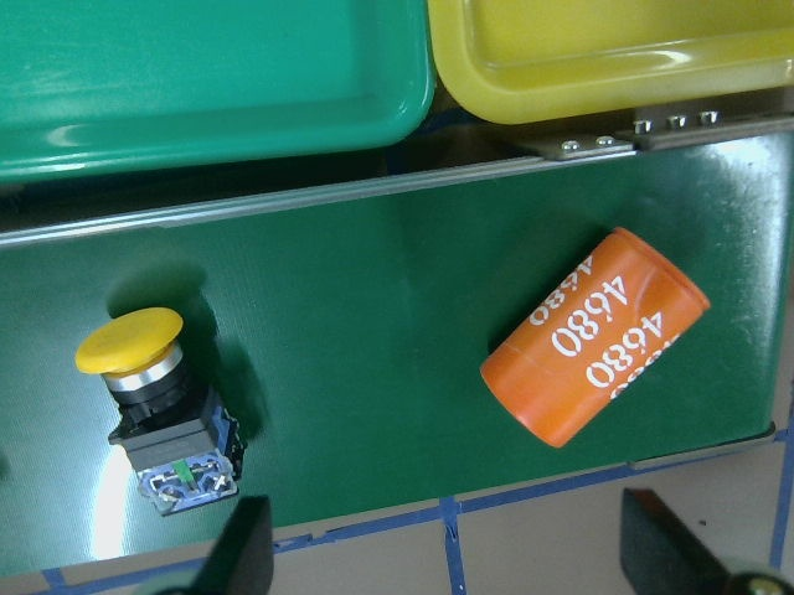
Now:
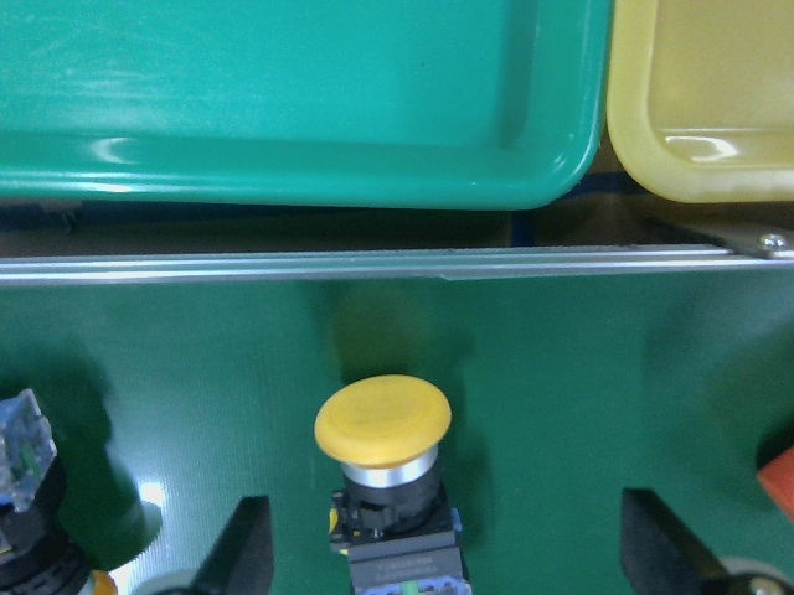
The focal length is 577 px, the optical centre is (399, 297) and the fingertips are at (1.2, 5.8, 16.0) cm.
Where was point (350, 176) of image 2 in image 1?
[235, 136]
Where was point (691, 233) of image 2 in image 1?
[521, 149]
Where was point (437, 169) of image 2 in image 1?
[307, 121]
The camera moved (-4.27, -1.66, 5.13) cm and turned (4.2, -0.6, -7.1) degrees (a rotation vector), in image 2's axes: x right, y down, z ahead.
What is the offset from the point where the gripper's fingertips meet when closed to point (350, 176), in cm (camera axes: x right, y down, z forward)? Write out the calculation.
In image 1: (235, 136)
Lens distortion: small
With the camera's turn undone = (235, 136) rotated by (-4.2, 0.6, 7.1) degrees = (263, 163)
Parallax in x = 263 − 350 = -87 px
Pixels from centre = 263 − 399 = -136 px
Depth = (focal length × move right − pixels from centre × move ahead) ÷ parallax = (577 × (-4.27) − (-136) × 5.13) ÷ (-87) = (-2463.79 − (-697.68)) ÷ (-87) = -1766.11 ÷ (-87) = 20.3 cm
Right of the camera = (x − centre x) × depth ÷ focal length = (350 − 399) × 20.3 ÷ 577 = -1.7 cm
Down from the camera = (y − centre y) × depth ÷ focal length = (176 − 297) × 20.3 ÷ 577 = -4.3 cm
From the fingertips = (right, down, depth) − fingertips = (-1.7, -4.3, 20.3) − (1.2, 5.8, 16.0) = (-2.9, -10.1, 4.3) cm
Would the fingertips close on that exact spot? no
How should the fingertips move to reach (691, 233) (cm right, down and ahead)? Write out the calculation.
In image 1: (521, 149)
Lens distortion: small
With the camera's turn undone = (521, 149) rotated by (-4.2, 0.6, 7.1) degrees = (540, 209)
Parallax in x = 540 − 691 = -151 px
Pixels from centre = 540 − 399 = 141 px
Depth = (focal length × move right − pixels from centre × move ahead) ÷ parallax = (577 × (-4.27) − 141 × 5.13) ÷ (-151) = (-2463.79 − 723.33) ÷ (-151) = -3187.12 ÷ (-151) = 21.1 cm
Right of the camera = (x − centre x) × depth ÷ focal length = (691 − 399) × 21.1 ÷ 577 = 10.7 cm
Down from the camera = (y − centre y) × depth ÷ focal length = (233 − 297) × 21.1 ÷ 577 = -2.3 cm
From the fingertips = (right, down, depth) − fingertips = (10.7, -2.3, 21.1) − (1.2, 5.8, 16.0) = (9.5, -8.1, 5.1) cm
Would the fingertips close on that exact spot? no
